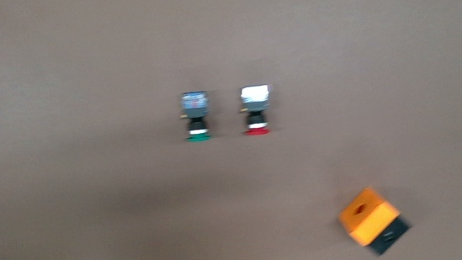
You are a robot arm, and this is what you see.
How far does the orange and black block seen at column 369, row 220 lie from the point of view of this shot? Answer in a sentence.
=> The distance from the camera to the orange and black block seen at column 369, row 220 is 507 mm.
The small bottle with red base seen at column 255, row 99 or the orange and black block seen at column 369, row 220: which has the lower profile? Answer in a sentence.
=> Of the small bottle with red base seen at column 255, row 99 and the orange and black block seen at column 369, row 220, the small bottle with red base is less tall.
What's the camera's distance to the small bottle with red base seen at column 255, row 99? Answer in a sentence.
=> Measured from the camera, the small bottle with red base seen at column 255, row 99 is 509 mm away.
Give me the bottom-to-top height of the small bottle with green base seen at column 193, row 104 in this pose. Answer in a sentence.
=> The small bottle with green base seen at column 193, row 104 rises 28 mm from the tabletop.
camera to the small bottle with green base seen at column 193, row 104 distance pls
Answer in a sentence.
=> The distance from the camera to the small bottle with green base seen at column 193, row 104 is 509 mm.
